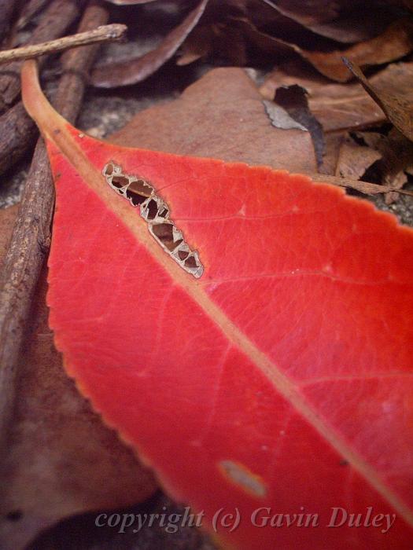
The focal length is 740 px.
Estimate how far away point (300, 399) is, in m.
0.10
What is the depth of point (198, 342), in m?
0.10
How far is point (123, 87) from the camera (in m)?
0.16
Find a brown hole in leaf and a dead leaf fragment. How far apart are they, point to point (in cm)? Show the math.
Brown hole in leaf: at (243, 478), depth ≈ 9.4 cm
Dead leaf fragment: at (219, 126), depth ≈ 14.1 cm
Difference in the image plane ≈ 5.4 cm
Depth difference = 14.1 − 9.4 = 4.7 cm
Straight-line distance = √(difference in the image plane² + depth difference²) = √(5.4² + 4.7²) = 7.2 cm
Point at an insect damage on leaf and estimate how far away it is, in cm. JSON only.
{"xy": [154, 216], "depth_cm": 11.7}
